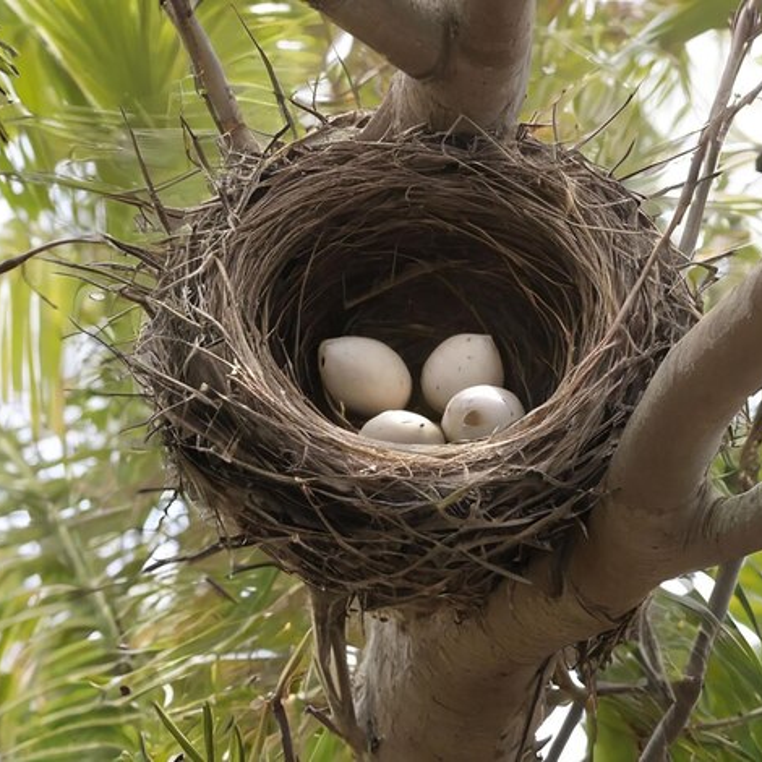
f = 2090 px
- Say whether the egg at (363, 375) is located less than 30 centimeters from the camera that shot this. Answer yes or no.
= No
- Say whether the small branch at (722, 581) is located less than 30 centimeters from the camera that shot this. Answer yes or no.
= No
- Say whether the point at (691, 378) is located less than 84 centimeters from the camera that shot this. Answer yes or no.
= Yes
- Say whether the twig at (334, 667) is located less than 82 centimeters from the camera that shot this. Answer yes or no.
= Yes
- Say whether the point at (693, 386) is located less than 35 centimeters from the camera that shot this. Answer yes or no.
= No
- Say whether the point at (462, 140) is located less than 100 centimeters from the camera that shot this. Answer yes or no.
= Yes
